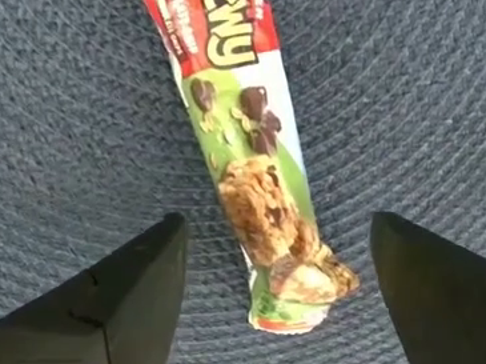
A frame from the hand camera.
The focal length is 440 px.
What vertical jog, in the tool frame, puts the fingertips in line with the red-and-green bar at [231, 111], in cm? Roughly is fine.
3cm up
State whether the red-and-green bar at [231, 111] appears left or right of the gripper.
Left
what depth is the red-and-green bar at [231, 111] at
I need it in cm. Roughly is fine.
Approximately 10cm
